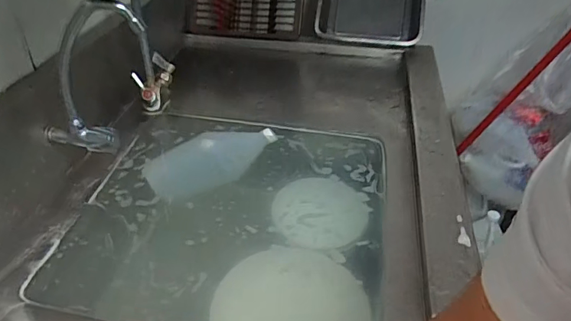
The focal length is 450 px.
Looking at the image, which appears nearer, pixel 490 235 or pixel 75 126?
pixel 75 126

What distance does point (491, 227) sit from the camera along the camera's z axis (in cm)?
155.0

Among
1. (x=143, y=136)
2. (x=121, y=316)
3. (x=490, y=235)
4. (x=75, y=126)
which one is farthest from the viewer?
(x=490, y=235)

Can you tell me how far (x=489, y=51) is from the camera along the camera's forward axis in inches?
57.41

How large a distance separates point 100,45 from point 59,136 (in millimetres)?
373

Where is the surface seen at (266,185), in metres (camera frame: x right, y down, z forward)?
(-0.034, 0.044, 0.796)

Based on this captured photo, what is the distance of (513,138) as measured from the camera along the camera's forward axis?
144.6 cm

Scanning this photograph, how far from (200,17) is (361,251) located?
0.981 metres

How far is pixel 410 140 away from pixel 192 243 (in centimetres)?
46.7

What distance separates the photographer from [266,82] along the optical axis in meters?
1.179

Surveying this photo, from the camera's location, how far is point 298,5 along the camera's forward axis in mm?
1403

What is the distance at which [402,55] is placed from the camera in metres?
1.223

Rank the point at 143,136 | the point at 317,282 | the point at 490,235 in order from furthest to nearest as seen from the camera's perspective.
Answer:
the point at 490,235 > the point at 143,136 > the point at 317,282

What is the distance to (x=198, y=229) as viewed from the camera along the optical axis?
2.276 feet

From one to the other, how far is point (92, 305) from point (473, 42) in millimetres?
1290

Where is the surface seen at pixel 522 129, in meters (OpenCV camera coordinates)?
(0.743, -0.097, 1.421)

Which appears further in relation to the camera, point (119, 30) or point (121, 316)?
point (119, 30)

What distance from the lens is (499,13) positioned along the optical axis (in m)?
1.424

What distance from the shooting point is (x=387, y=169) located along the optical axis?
0.833m

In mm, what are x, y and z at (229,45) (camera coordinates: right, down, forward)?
(-155, -322, 1250)

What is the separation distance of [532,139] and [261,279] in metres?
1.102

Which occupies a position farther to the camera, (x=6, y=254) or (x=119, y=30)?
(x=119, y=30)

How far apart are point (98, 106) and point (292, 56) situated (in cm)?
56.1
